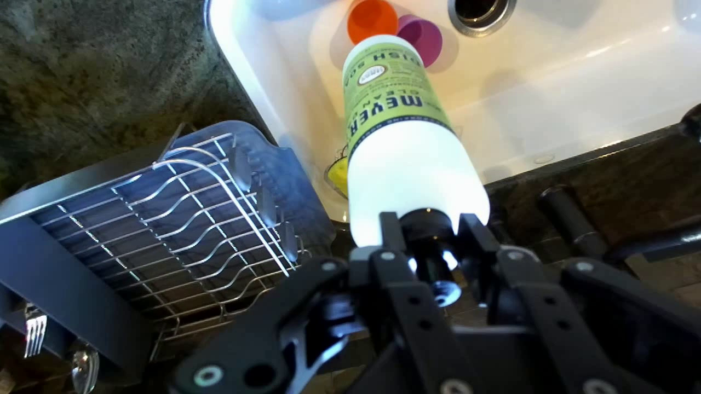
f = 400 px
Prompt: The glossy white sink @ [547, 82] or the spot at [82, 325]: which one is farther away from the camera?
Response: the glossy white sink @ [547, 82]

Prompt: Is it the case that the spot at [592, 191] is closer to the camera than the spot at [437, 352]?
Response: no

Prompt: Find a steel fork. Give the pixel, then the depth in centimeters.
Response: [35, 331], 54.4 centimetres

